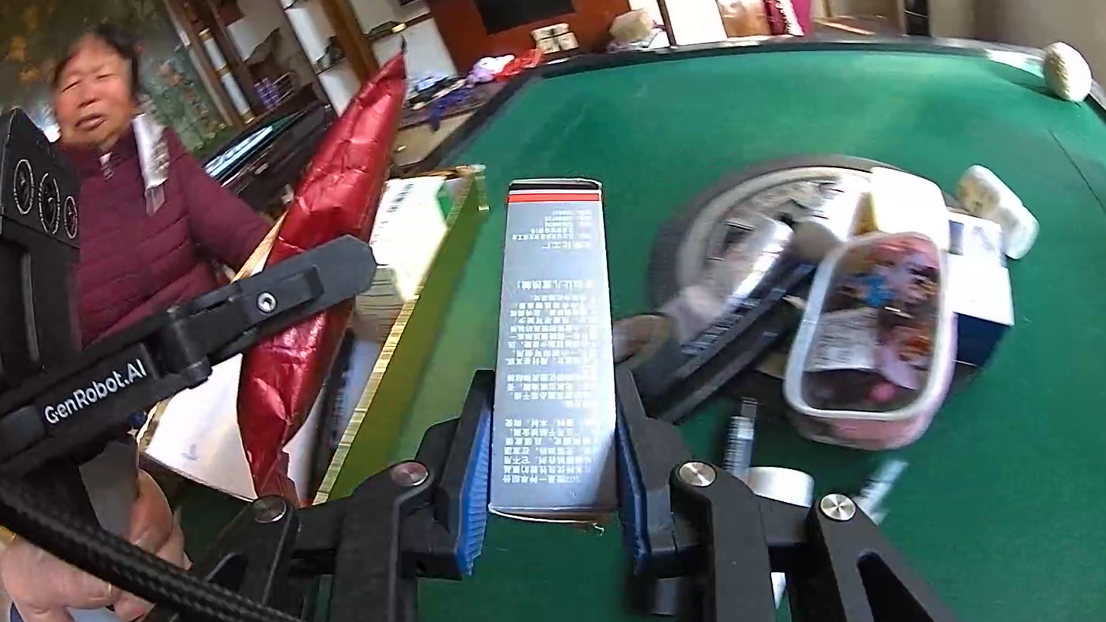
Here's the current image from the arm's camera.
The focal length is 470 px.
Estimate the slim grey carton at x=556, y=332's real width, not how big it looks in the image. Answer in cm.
2.6 cm
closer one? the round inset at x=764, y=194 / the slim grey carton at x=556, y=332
the slim grey carton
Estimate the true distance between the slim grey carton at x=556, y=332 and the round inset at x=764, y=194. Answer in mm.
260 mm
